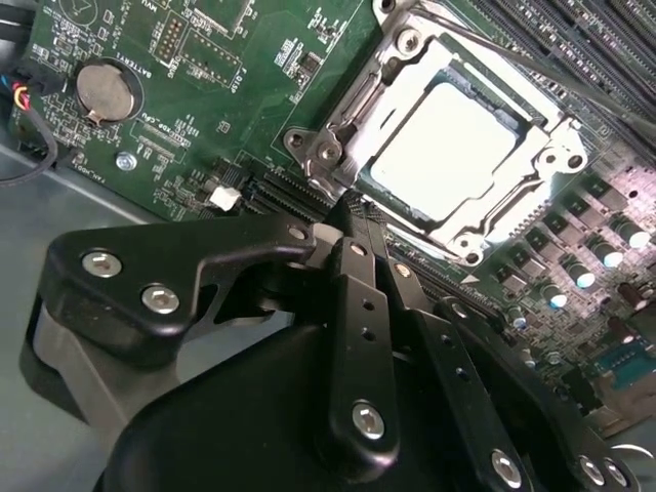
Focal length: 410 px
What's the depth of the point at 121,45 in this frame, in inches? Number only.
6

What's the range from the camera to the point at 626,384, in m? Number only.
0.21

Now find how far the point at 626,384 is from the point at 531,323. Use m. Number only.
0.06

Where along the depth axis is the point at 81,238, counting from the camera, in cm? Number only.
7

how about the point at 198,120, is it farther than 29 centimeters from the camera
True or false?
false

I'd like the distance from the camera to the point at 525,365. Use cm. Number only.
10

